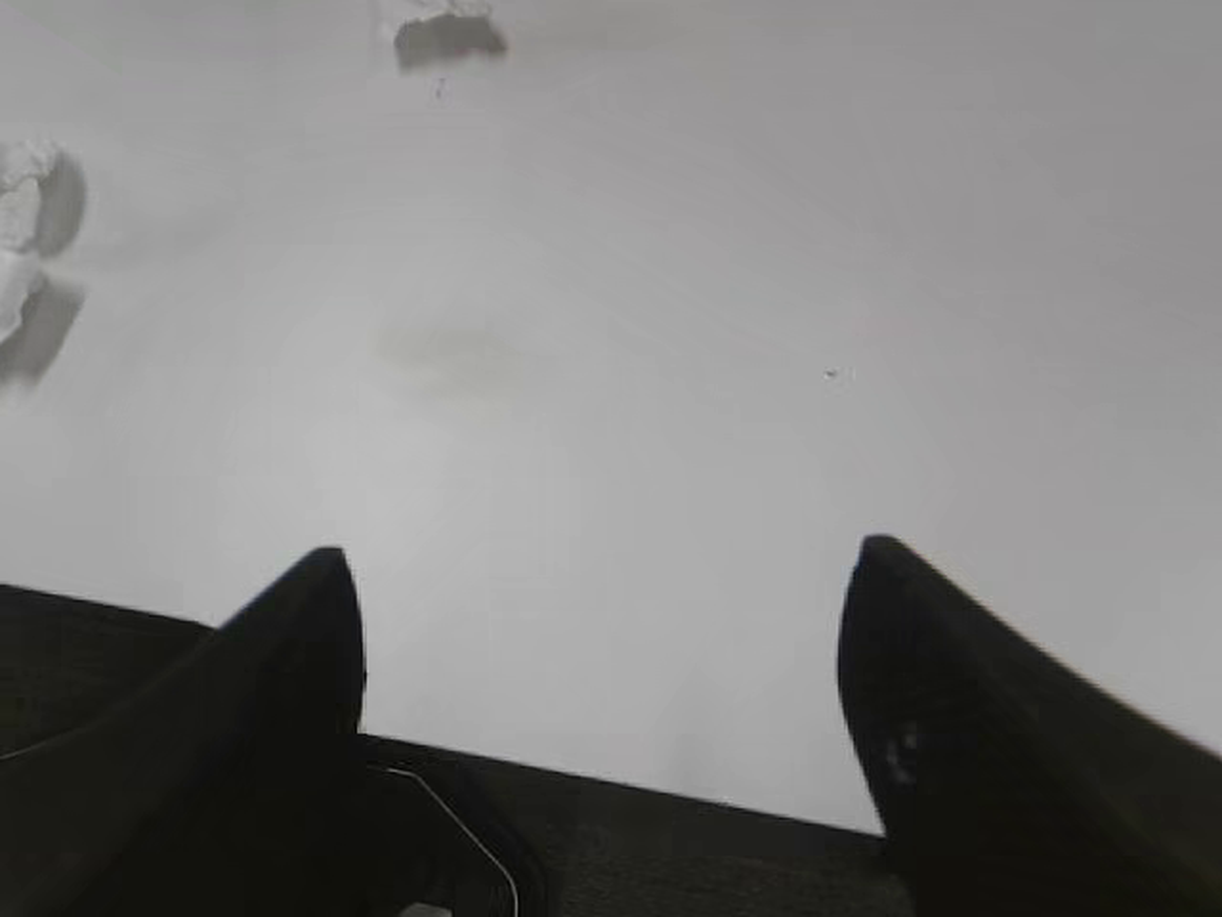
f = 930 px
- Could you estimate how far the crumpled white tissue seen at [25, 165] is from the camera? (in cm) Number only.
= 34.3
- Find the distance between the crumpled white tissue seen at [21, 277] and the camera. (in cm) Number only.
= 33.1
